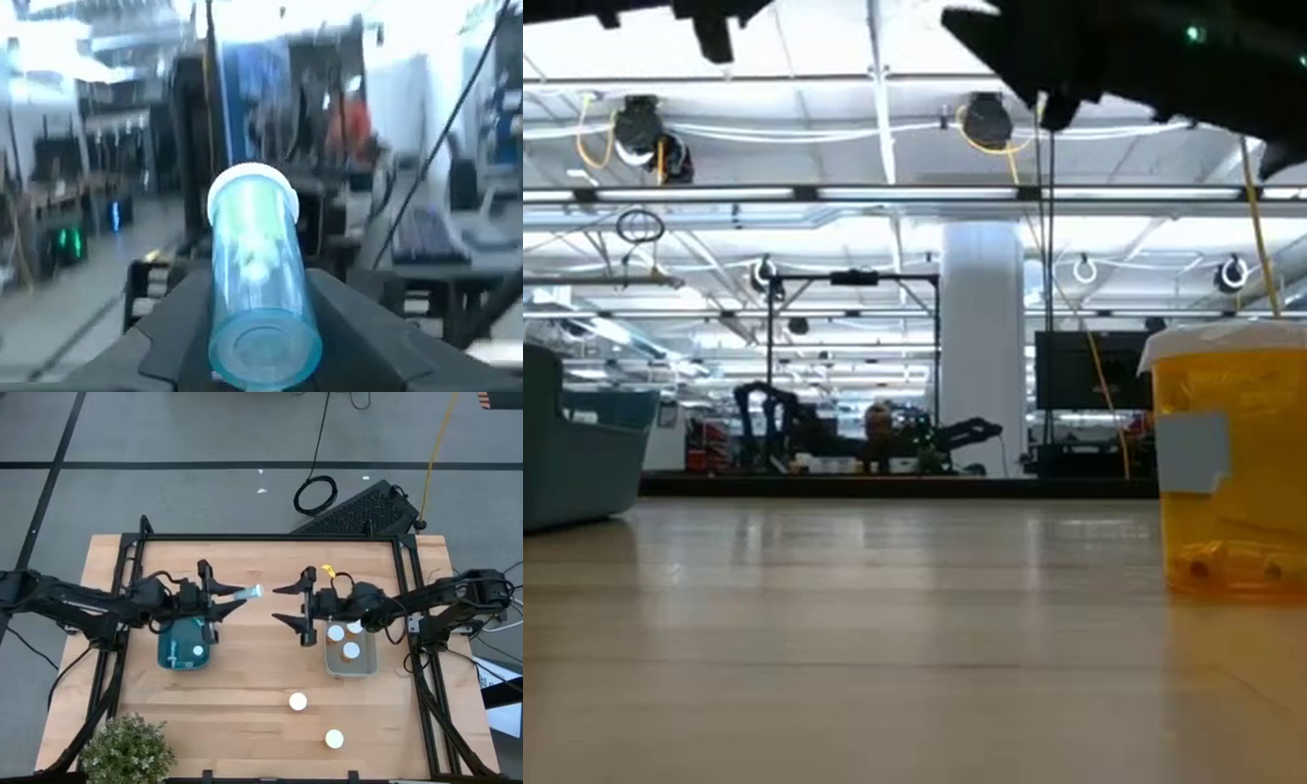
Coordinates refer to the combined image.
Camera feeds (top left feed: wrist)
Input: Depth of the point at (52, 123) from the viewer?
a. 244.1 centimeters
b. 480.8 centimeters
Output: b
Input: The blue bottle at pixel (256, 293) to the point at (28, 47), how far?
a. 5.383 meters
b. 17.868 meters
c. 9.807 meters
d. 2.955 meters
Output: a
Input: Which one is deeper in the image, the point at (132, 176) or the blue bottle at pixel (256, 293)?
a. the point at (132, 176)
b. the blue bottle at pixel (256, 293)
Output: a
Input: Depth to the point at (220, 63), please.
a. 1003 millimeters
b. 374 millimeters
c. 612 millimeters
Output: a
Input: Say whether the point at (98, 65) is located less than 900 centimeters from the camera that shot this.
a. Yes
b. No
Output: a
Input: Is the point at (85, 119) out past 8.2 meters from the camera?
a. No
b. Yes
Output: a
